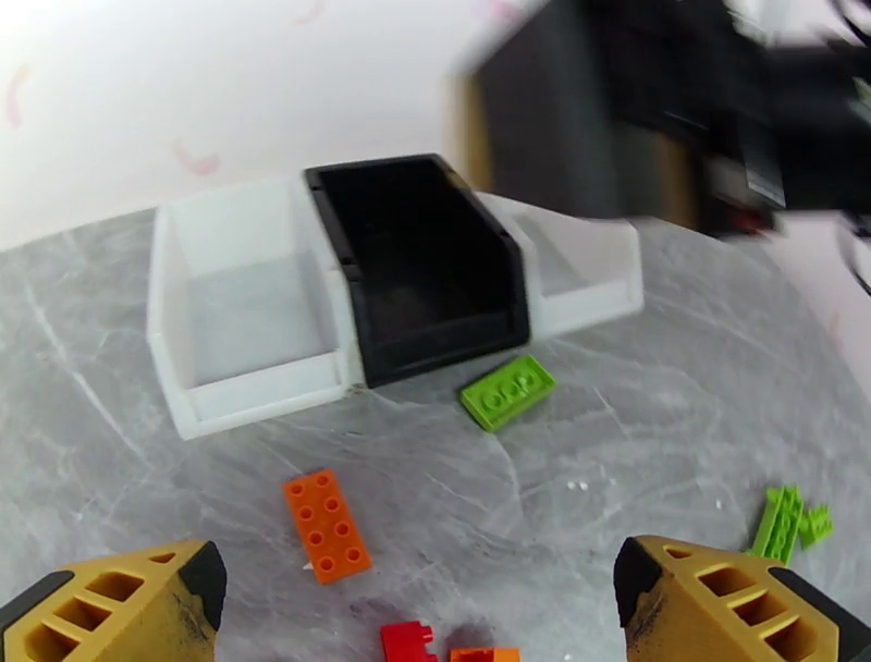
**If the photo were read like a map with north at the top, which of the orange lego at x=336, y=552 or the green lego at x=500, y=396 would be further north?**
The green lego.

**Dragging the mouse pointer from the green lego at x=500, y=396 to the orange lego at x=336, y=552 in this image, which way would it move, left or right?**
Left.

**If you cropped rows off the bottom of the photo one at a time, which of the green lego at x=500, y=396 or the orange lego at x=336, y=552 would disappear first?**
The orange lego.

